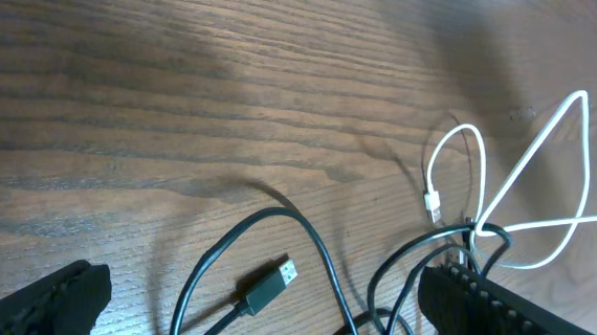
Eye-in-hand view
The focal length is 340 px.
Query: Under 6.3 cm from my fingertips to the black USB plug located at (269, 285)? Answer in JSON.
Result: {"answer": false}
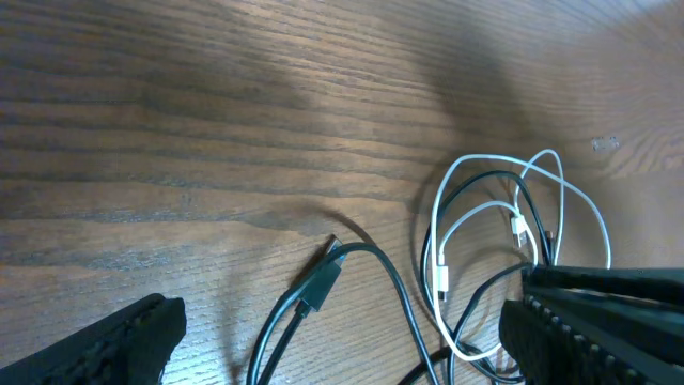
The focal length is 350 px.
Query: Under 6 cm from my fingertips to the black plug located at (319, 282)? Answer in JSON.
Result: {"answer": false}
